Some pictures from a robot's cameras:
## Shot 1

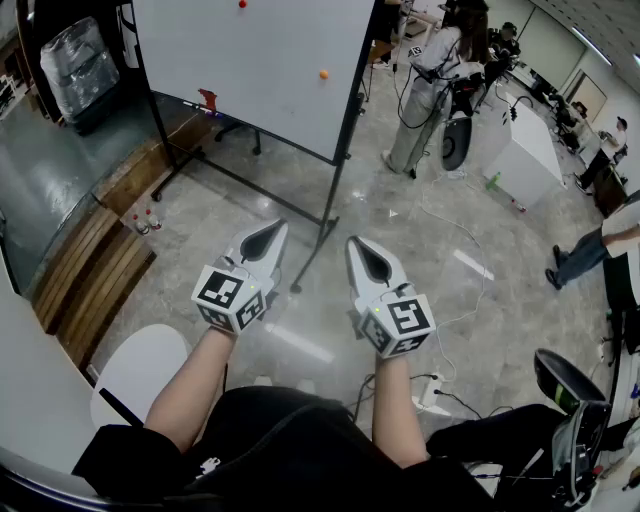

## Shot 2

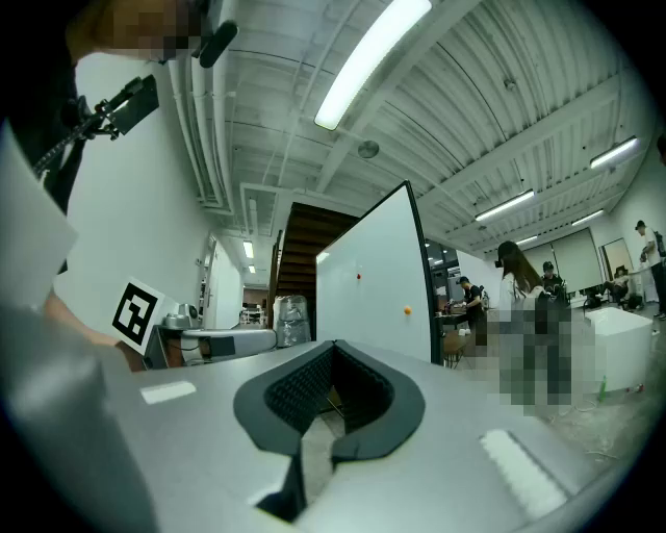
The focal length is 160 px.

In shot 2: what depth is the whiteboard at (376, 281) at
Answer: around 2.5 feet
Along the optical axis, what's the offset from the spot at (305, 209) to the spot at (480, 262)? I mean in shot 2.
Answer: around 3.8 feet
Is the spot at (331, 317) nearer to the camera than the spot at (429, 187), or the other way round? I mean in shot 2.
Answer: the spot at (331, 317)
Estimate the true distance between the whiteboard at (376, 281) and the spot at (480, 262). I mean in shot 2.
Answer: around 16.4 feet
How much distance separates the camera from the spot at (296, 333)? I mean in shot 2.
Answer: around 8.1 feet
